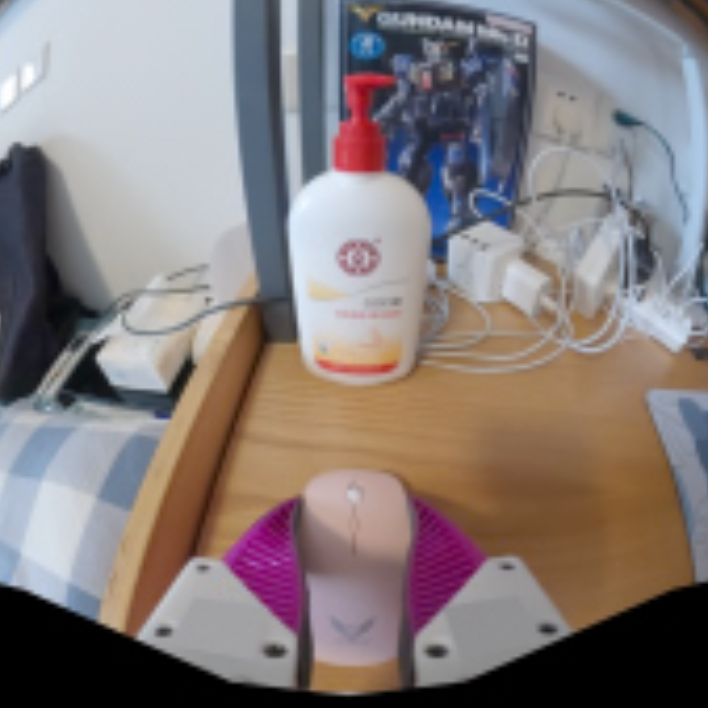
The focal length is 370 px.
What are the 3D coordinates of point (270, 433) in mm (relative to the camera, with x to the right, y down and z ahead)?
(-61, 58, 260)

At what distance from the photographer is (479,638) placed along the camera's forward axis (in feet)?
0.202

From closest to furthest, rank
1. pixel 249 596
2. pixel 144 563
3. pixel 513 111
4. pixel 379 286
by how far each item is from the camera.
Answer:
pixel 249 596 → pixel 144 563 → pixel 379 286 → pixel 513 111

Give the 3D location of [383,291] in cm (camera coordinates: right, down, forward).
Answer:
(1.9, -4.1, 23.7)

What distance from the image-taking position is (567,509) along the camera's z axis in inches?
8.01

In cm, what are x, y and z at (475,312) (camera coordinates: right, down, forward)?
(12.6, -4.4, 36.5)

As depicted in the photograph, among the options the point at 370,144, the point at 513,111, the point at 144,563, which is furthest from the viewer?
the point at 513,111

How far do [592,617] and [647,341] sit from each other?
33.6cm

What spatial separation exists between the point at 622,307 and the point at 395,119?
347 mm

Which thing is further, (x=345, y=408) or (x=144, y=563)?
(x=345, y=408)

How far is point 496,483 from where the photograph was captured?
0.735 feet

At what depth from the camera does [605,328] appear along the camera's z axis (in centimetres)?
34.6

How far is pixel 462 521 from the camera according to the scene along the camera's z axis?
0.674 feet

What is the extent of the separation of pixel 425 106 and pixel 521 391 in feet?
0.976

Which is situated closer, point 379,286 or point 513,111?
point 379,286

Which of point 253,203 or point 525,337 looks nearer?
point 253,203

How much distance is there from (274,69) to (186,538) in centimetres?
31.3

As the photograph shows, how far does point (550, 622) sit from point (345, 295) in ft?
0.698

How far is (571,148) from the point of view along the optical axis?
369 millimetres

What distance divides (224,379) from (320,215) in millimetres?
137

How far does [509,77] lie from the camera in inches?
10.64

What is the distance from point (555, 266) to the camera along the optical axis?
1.415 ft

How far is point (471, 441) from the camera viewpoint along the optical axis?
0.823 feet
